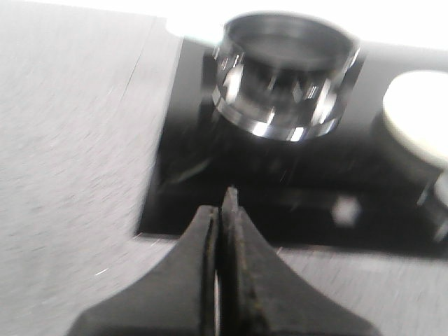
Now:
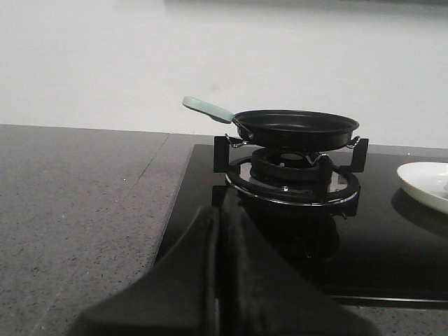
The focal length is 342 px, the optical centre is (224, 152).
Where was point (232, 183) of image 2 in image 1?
[217, 106]
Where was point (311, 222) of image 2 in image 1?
[288, 158]
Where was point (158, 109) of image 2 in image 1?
out of view
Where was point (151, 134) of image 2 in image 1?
[135, 19]
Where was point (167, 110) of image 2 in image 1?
out of view
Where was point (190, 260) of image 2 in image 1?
on the gripper
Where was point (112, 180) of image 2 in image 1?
[96, 94]
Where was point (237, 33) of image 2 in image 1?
out of view
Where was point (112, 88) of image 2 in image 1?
out of view
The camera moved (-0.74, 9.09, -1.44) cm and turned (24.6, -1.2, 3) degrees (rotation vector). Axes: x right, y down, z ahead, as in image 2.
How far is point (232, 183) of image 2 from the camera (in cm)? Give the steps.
Same point in image 1: (217, 106)
Lens distortion: small
With the camera's turn undone = (217, 106) rotated by (-24.6, 1.2, -3) degrees = (226, 256)
Parallax in y = 256 − 183 = 73 px
Pixels from centre = 256 − 152 = 104 px
Depth = (focal length × move down − pixels from centre × move ahead) ÷ parallax = (342 × 9.09 − 104 × (-1.44)) ÷ 73 = (3108.78 − (-149.76)) ÷ 73 = 3258.54 ÷ 73 = 44.6 cm
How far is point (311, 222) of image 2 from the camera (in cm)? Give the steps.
Same point in image 1: (288, 158)
Lens distortion: small
With the camera's turn undone = (288, 158) rotated by (-24.6, 1.2, -3) degrees = (307, 312)
Parallax in y = 312 − 222 = 90 px
Pixels from centre = 312 − 152 = 160 px
Depth = (focal length × move down − pixels from centre × move ahead) ÷ parallax = (342 × 9.09 − 160 × (-1.44)) ÷ 90 = (3108.78 − (-230.4)) ÷ 90 = 3339.18 ÷ 90 = 37.1 cm
